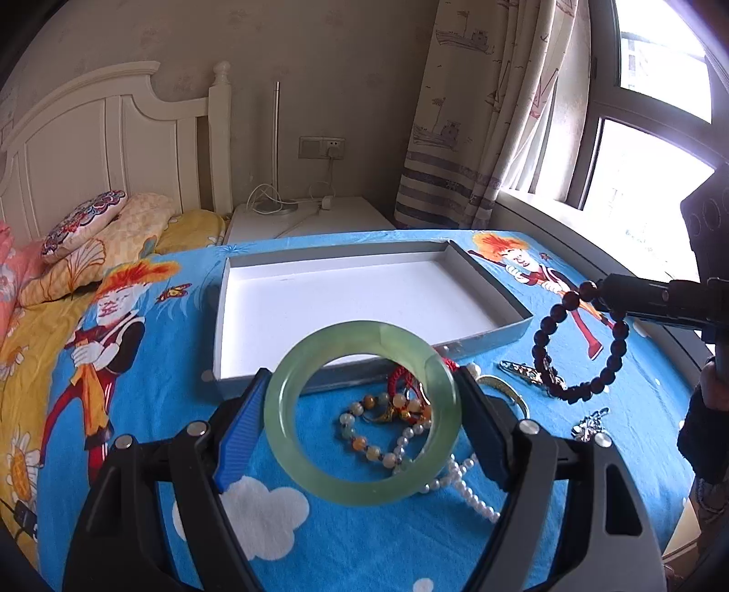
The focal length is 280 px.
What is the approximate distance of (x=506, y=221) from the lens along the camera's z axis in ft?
2.112

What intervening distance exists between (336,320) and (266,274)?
0.106 metres

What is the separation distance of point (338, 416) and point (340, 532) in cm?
8.4

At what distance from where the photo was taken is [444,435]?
91 mm

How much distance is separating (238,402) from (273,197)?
985mm

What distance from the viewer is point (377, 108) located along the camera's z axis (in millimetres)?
899

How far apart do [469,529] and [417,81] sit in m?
1.264

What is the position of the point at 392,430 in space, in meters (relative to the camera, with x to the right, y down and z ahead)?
(0.020, 0.091, 0.181)

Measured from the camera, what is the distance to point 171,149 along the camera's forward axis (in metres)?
0.718

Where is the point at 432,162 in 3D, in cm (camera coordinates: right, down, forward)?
(21.6, -43.1, 78.8)

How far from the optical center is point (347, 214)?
0.918 m

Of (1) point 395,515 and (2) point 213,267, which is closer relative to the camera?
(1) point 395,515

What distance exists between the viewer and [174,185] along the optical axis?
0.799m

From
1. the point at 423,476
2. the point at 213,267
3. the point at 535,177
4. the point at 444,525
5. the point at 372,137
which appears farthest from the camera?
the point at 372,137

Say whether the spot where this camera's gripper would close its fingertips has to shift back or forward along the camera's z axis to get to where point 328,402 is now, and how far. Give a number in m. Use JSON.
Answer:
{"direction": "forward", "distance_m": 0.064}

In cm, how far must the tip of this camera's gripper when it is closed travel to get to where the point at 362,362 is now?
6.0

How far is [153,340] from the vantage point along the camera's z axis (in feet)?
0.702

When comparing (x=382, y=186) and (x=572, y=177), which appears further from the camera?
(x=382, y=186)

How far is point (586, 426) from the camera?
0.175 metres

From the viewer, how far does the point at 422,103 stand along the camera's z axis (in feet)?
2.403

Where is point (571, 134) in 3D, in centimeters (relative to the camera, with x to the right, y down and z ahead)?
(70.0, -55.6, 62.3)

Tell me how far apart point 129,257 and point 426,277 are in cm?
72.9

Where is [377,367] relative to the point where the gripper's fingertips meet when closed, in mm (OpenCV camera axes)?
(10, 14, 68)

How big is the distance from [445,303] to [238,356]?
0.219 m

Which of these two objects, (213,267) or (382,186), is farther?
(382,186)

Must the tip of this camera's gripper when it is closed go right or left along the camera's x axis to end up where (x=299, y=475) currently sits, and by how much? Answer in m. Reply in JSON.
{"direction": "left", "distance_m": 0.022}

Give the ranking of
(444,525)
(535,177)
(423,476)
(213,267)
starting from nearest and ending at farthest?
(423,476), (444,525), (213,267), (535,177)
